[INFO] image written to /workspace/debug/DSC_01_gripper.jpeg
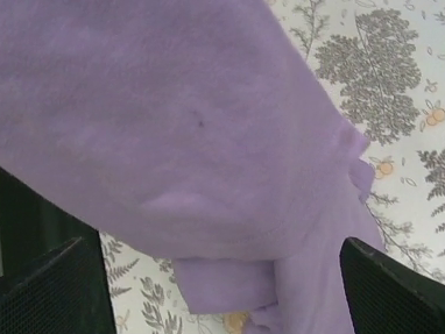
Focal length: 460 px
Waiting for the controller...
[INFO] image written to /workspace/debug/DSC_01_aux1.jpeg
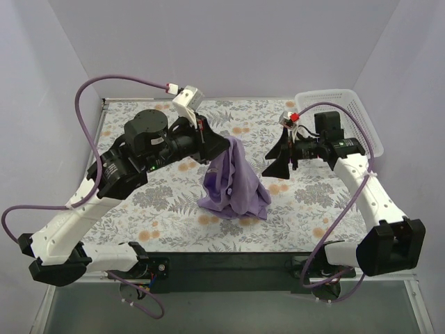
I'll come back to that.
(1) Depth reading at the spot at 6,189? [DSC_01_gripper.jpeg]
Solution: It's roughly 51.9 centimeters from the lens.
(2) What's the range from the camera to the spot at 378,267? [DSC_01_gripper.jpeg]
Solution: Maybe 11.6 centimeters.
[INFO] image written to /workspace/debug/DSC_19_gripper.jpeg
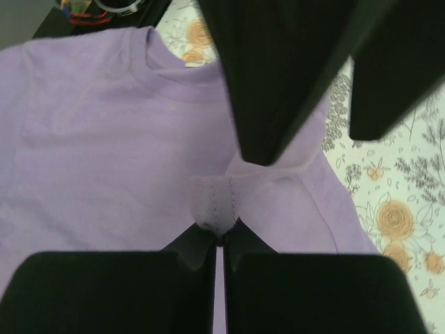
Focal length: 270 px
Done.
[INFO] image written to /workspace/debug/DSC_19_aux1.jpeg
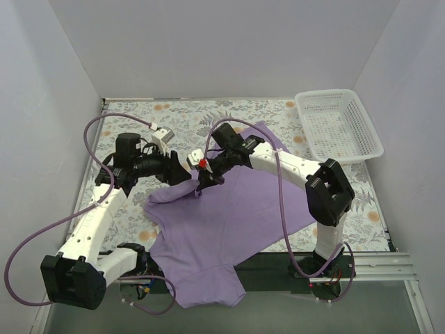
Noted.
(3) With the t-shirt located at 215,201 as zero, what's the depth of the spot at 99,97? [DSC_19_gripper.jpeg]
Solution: The gap is 20.5 centimeters.
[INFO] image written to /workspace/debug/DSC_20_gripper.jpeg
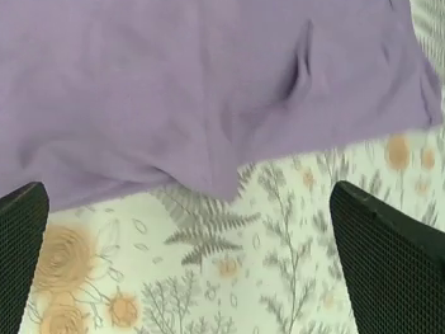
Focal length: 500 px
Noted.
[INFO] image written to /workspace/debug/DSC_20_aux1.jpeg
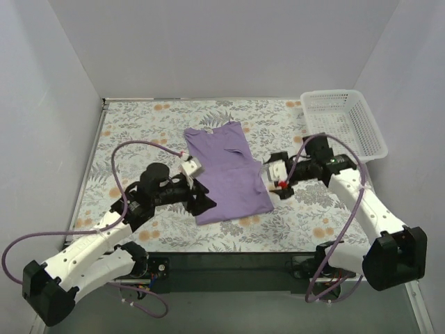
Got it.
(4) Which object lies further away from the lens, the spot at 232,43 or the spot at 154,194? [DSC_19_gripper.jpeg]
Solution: I think the spot at 154,194.
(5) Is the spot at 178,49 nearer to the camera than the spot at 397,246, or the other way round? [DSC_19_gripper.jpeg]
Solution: The spot at 397,246 is nearer.
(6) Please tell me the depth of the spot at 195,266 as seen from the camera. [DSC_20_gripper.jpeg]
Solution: Looks like 35.0 centimeters.
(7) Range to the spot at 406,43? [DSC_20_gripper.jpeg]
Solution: Somewhere near 45.0 centimeters.
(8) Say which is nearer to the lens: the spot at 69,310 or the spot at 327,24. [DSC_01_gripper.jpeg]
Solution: The spot at 69,310, by the look of it.
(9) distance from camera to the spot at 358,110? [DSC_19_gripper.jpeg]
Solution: 10.3 centimeters or so.
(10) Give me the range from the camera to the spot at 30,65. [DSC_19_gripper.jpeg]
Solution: Maybe 31.3 centimeters.
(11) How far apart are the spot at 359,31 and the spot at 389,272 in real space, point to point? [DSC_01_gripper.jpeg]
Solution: It's about 35.6 centimeters.
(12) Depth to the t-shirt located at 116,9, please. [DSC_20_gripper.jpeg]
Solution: Looks like 32.5 centimeters.
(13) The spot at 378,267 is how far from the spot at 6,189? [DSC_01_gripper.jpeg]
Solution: It's about 49.5 centimeters.
